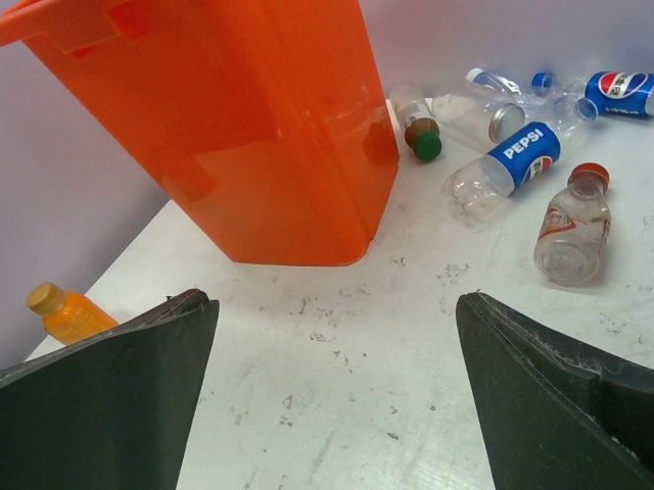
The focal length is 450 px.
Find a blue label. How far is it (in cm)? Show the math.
Location: (528, 152)
Opposite edges: (514, 133), (541, 172)
Size in the image = sqrt((541 - 514)^2 + (172 - 133)^2) = 47 px
Real size ≈ 5.7 cm
Depth = focal length * real size / size in the image = 450 * 5.7 / 47 = 54.6 cm
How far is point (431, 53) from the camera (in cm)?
71.6
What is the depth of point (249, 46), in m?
0.358
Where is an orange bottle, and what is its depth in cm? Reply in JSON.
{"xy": [74, 316], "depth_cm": 58.0}
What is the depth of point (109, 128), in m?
0.483
